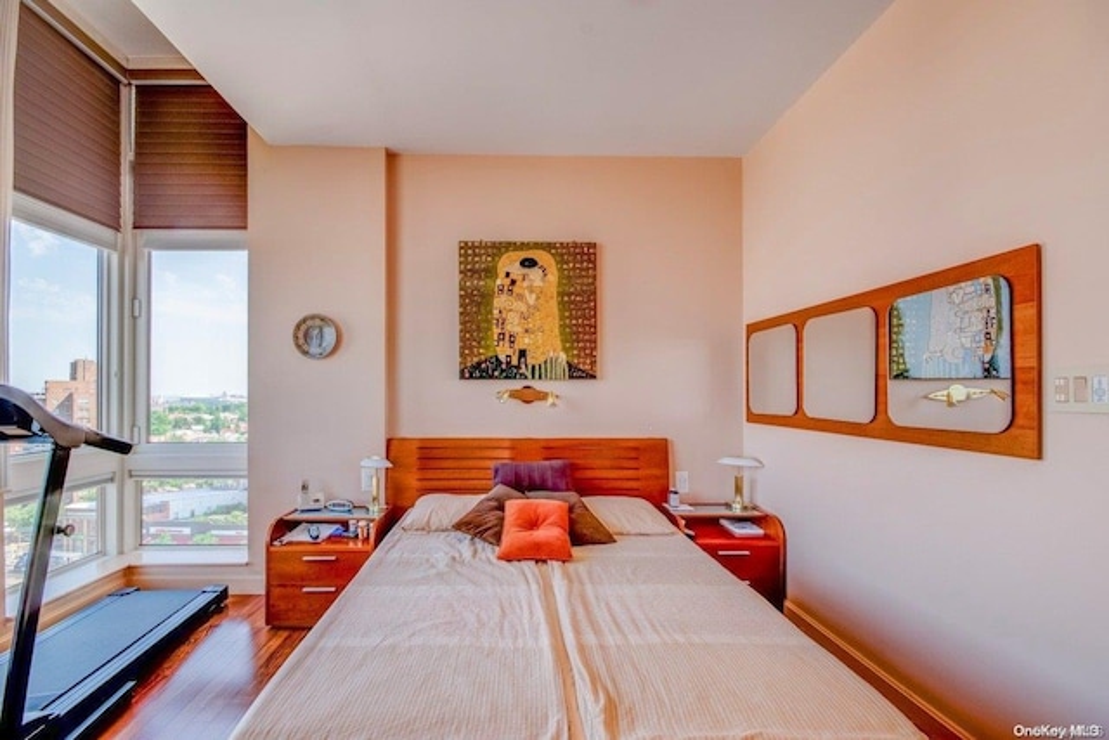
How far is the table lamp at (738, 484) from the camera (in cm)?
324.8
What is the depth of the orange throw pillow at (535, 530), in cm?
250.0
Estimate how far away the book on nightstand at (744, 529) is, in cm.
309.4
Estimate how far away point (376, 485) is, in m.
3.166
